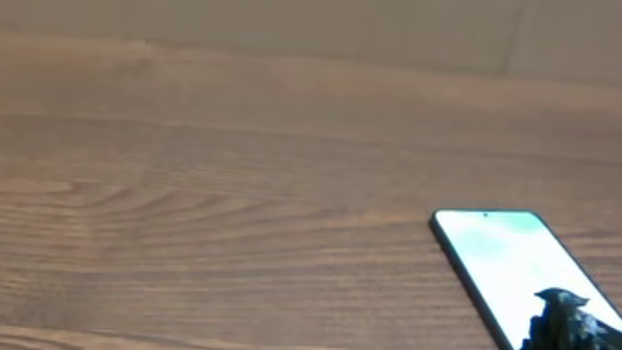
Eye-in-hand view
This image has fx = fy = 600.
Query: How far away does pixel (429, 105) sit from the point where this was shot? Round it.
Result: That's 57 centimetres.
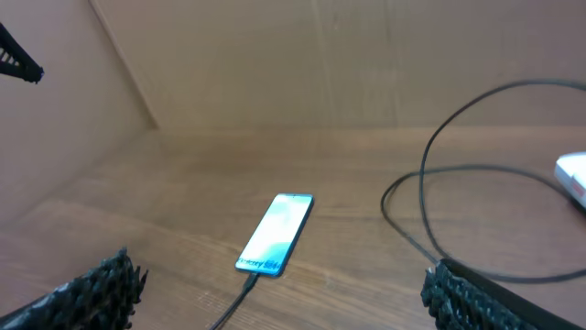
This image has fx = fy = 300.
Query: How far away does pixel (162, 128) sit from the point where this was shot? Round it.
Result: That's 106 centimetres.
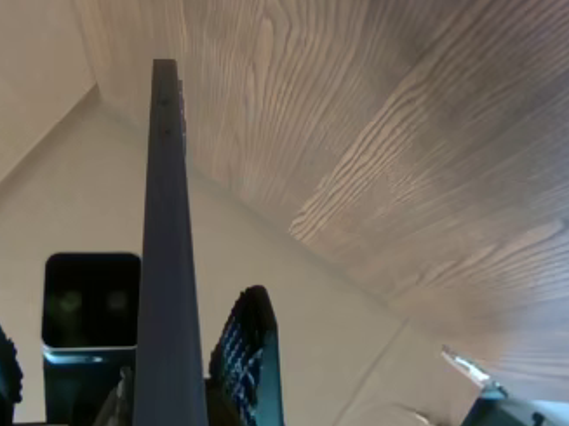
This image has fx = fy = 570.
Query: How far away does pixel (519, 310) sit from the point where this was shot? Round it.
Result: That's 66 centimetres.
